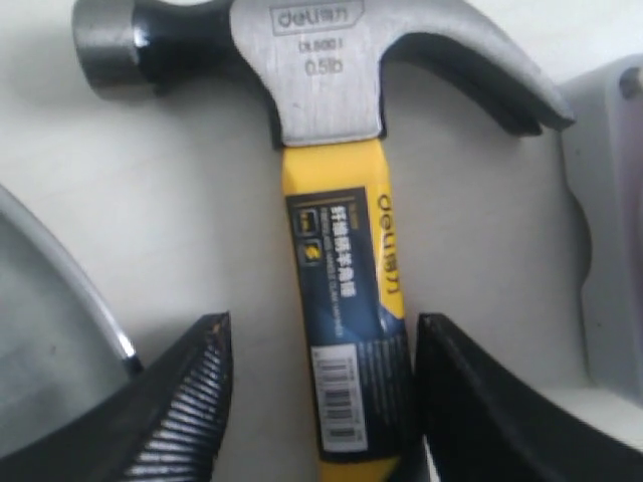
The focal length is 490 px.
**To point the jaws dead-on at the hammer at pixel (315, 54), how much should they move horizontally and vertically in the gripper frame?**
2 millimetres left, then 68 millimetres up.

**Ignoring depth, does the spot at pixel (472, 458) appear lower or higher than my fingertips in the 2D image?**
Lower.

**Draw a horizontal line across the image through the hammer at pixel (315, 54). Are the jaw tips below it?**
Yes.

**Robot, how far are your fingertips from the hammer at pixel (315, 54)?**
~68 millimetres.

